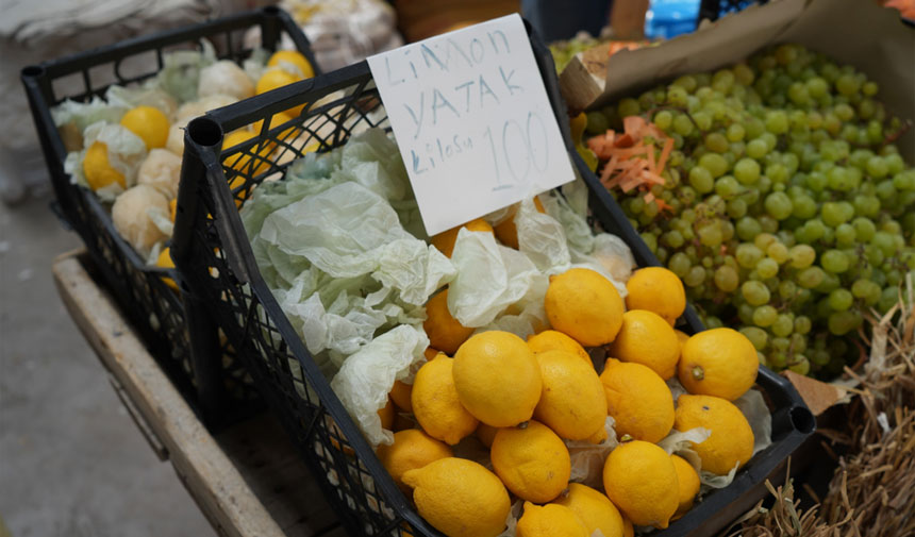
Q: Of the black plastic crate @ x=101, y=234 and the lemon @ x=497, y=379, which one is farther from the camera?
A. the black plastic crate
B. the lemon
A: A
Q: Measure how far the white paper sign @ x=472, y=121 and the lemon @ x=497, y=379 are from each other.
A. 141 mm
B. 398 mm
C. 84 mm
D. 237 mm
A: D
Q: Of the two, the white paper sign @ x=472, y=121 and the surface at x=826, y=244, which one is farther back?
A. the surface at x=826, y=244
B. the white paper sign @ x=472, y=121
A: A
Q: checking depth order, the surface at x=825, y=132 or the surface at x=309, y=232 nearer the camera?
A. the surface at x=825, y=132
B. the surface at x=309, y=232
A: B
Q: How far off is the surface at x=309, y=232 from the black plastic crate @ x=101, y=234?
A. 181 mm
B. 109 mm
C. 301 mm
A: C
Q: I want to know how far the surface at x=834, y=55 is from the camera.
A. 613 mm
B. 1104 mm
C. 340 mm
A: B
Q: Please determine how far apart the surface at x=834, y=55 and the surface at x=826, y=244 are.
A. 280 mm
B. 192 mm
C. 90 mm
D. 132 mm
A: A
